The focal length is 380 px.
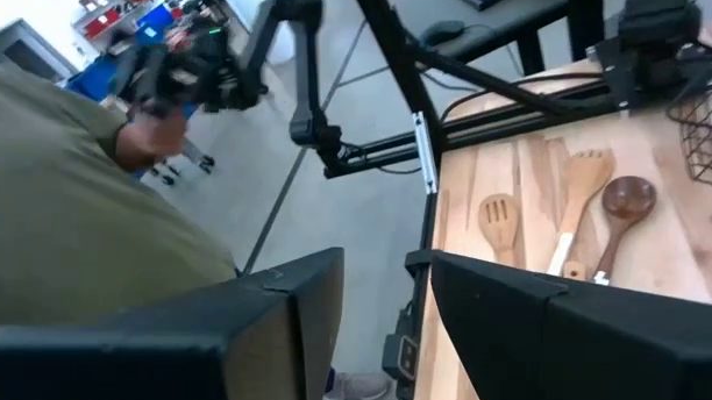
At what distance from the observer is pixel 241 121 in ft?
13.300

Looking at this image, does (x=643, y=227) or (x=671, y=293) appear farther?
(x=643, y=227)

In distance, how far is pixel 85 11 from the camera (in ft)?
12.826

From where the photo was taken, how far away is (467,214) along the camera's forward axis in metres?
0.629

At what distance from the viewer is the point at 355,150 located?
88.0 centimetres

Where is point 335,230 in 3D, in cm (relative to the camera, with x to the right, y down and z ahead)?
(-11.7, 17.8, 218.9)

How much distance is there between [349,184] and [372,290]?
2.798 feet

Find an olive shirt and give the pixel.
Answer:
(79, 222)

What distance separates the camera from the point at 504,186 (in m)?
0.631

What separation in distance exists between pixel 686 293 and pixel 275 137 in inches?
127.52

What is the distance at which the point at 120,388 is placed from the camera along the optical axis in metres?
0.038

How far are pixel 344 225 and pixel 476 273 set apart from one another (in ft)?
6.943

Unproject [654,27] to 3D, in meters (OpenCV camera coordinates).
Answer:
(0.400, -0.231, 0.501)

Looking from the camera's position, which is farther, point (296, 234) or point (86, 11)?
point (86, 11)

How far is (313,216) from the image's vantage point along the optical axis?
2383 millimetres

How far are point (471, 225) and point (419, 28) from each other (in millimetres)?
706

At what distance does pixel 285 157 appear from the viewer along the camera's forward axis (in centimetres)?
302.8

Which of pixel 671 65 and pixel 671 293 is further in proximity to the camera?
pixel 671 65
